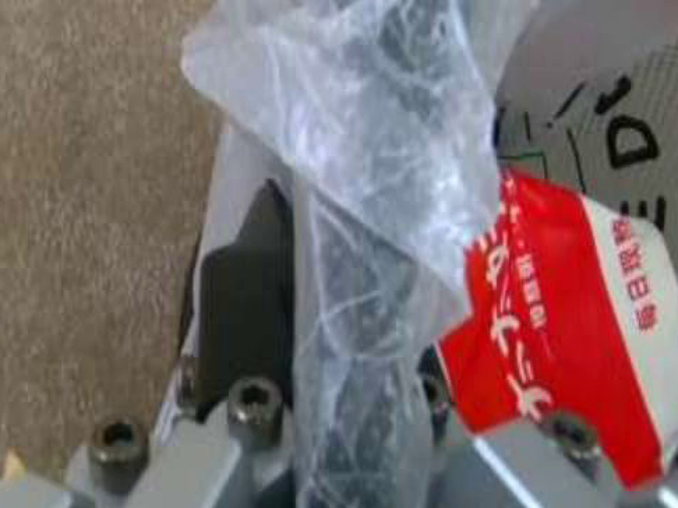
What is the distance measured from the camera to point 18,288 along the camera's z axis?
32.9 centimetres

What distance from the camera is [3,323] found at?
12.69 inches

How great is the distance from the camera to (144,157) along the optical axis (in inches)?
14.78

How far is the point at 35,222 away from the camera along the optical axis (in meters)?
0.340

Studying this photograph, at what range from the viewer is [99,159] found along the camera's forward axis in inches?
14.30

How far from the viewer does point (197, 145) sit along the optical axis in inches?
15.43

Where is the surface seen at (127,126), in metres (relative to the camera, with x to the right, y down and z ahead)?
(-0.121, -0.055, 0.375)

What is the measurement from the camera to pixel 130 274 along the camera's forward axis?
14.09 inches

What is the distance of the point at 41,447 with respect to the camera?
0.319 meters

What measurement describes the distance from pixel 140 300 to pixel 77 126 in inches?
3.23

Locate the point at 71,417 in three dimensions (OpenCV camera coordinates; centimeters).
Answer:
(-13.5, 6.2, 32.8)

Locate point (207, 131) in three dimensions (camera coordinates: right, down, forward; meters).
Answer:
(-0.079, -0.054, 0.397)

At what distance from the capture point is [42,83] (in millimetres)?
358
